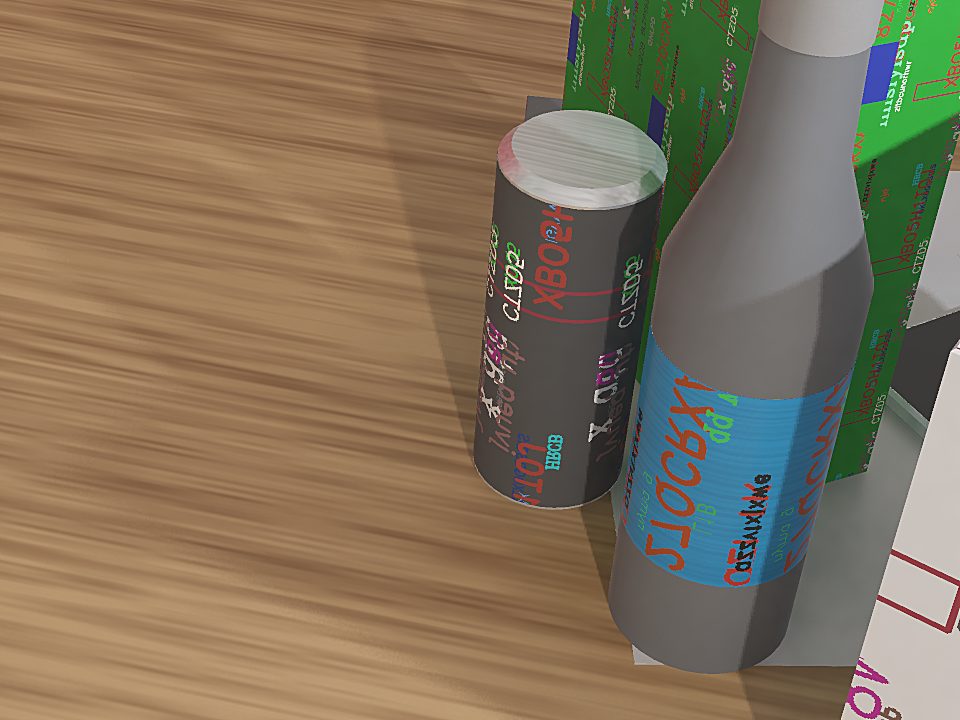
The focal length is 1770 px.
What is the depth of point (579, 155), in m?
0.543
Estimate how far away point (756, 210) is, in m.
0.465
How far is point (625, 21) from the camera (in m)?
0.616
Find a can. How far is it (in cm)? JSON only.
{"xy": [565, 305], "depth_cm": 55.2}
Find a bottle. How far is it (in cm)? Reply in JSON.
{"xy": [750, 355], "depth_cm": 47.9}
